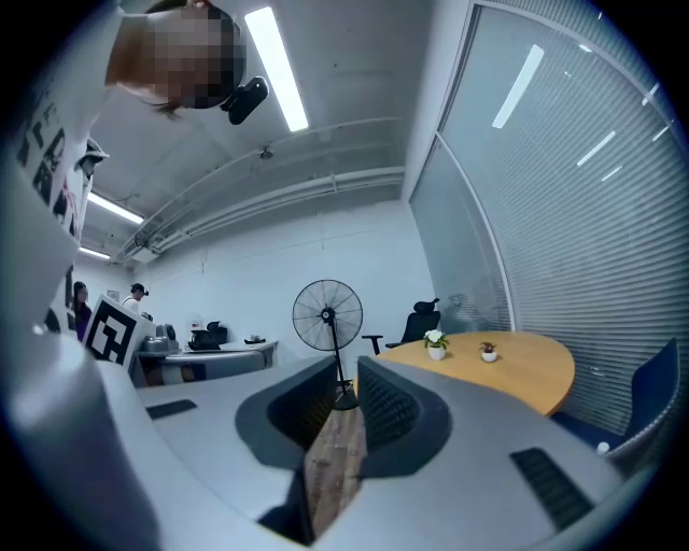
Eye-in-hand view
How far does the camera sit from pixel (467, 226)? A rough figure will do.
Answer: 1.1 metres
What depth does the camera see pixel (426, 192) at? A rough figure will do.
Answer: 1.6 metres
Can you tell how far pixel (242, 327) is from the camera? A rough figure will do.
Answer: 2.2 metres
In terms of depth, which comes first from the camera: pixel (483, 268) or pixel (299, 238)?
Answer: Pixel (483, 268)
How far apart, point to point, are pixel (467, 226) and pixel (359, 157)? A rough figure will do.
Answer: 2.3 metres
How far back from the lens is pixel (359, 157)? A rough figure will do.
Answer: 2.4 metres
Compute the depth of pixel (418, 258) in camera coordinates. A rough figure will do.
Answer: 2.1 metres
